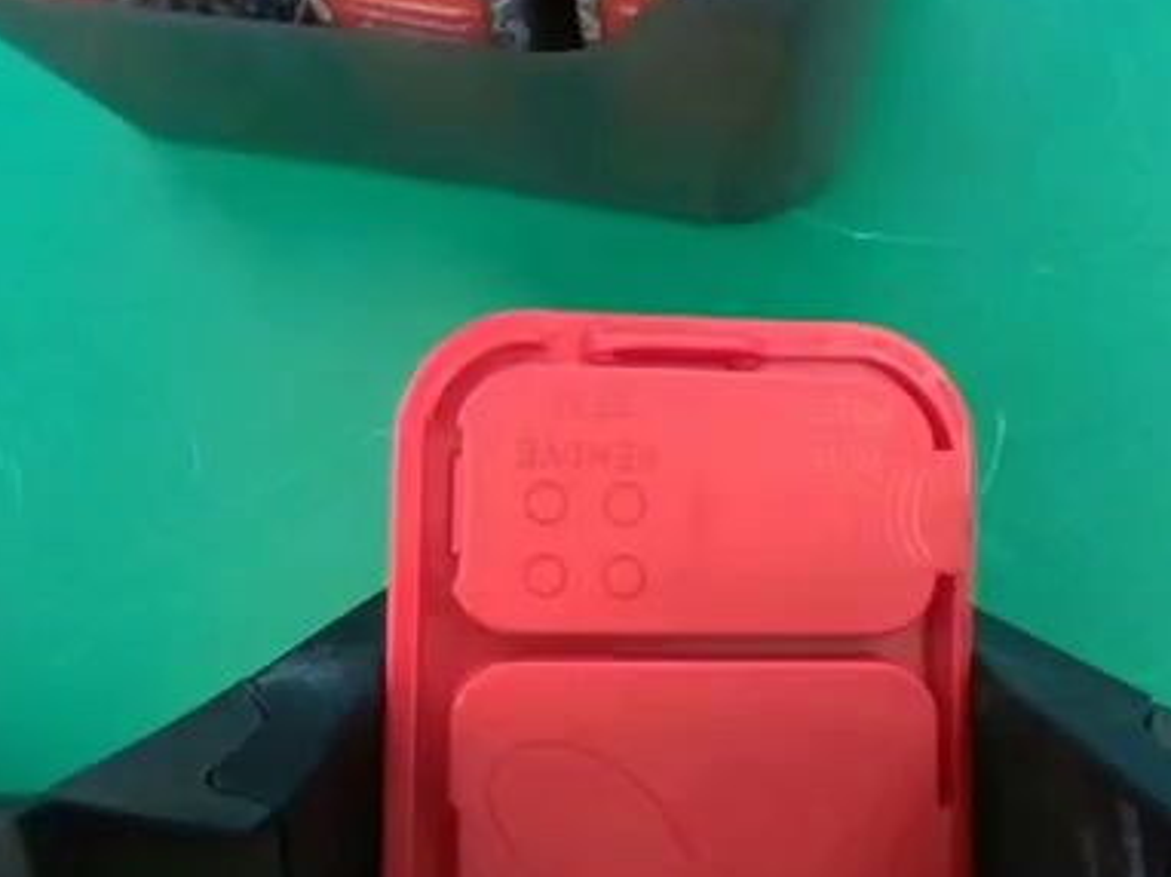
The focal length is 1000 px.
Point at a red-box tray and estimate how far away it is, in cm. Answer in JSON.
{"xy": [682, 614], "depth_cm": 7.5}
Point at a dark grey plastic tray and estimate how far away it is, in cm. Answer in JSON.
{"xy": [682, 121], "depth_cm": 16.6}
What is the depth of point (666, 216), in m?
0.199
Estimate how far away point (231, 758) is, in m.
0.065
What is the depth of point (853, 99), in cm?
19.5
